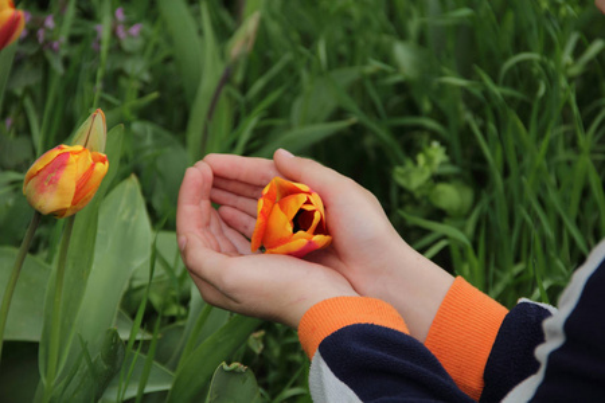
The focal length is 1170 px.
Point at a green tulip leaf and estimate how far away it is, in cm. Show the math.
Location: (113, 261)
Edge pixels: (73, 359), (136, 179)
Size in the image = sqrt((136 - 73)**2 + (359 - 179)**2) = 191 px
True size ~ 15.1 cm
Distance = focal length * true size / size in the image = 1170 * 15.1 / 191 = 92.5 cm
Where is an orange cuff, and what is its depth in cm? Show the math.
Location: (344, 317)
Edge pixels: (299, 328), (394, 309)
Size in the image = sqrt((394 - 299)**2 + (328 - 309)**2) = 97 px
True size ~ 6.8 cm
Distance = focal length * true size / size in the image = 1170 * 6.8 / 97 = 82.0 cm
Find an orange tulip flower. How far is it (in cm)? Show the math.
Location: (65, 179)
Edge pixels: (27, 200), (105, 156)
Size in the image = sqrt((105 - 27)**2 + (200 - 156)**2) = 90 px
True size ~ 5.6 cm
Distance = focal length * true size / size in the image = 1170 * 5.6 / 90 = 72.8 cm
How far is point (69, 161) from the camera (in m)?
0.728
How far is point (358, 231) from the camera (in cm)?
89.1
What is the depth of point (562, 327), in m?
0.702
